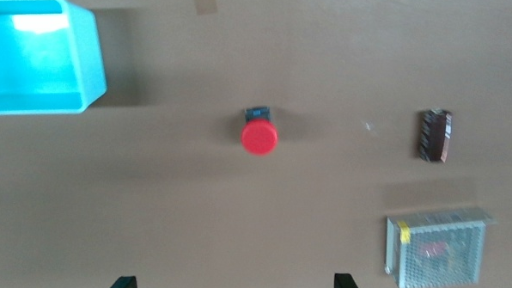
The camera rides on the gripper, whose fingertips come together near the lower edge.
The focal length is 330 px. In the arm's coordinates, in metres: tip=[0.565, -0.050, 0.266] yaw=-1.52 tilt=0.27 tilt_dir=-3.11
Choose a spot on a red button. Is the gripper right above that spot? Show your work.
Red button: at (259, 136)
Where the gripper would land: (249, 148)
Offset right in the picture ≈ 0.011 m
Offset up in the picture ≈ 0.014 m
Picture right, in the arm's axes = (cos(yaw), sin(yaw)) = (cos(-1.52), sin(-1.52)) = (0.051, -0.999)
Picture up, in the arm's axes = (-sin(yaw), cos(yaw)) = (0.999, 0.051)
Move = offset right * picture right + offset up * picture up = 0.011 * (0.051, -0.999) + 0.014 * (0.999, 0.051) = (0.015, -0.010) m
Target = tip + move = (0.565, -0.050) + (0.015, -0.010) = (0.580, -0.060) m
Distance to move = sqrt(0.015^2 + (-0.010)^2) = 0.018 m
Lined up (within 0.02 m)? 0.018 < 0.02, so yes
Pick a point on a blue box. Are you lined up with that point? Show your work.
Blue box: at (41, 52)
Where the gripper would land: (249, 148)
Offset right in the picture ≈ -0.240 m
Offset up in the picture ≈ 0.099 m
Picture right, in the arm's axes = (cos(yaw), sin(yaw)) = (cos(-1.52), sin(-1.52)) = (0.051, -0.999)
Picture up, in the arm's axes = (-sin(yaw), cos(yaw)) = (0.999, 0.051)
Move = offset right * picture right + offset up * picture up = -0.240 * (0.051, -0.999) + 0.099 * (0.999, 0.051) = (0.087, 0.245) m
Target = tip + move = (0.565, -0.050) + (0.087, 0.245) = (0.652, 0.195) m
Distance to move = sqrt(0.087^2 + 0.245^2) = 0.260 m
Lined up (within 0.02 m)? 0.260 >= 0.02, so no
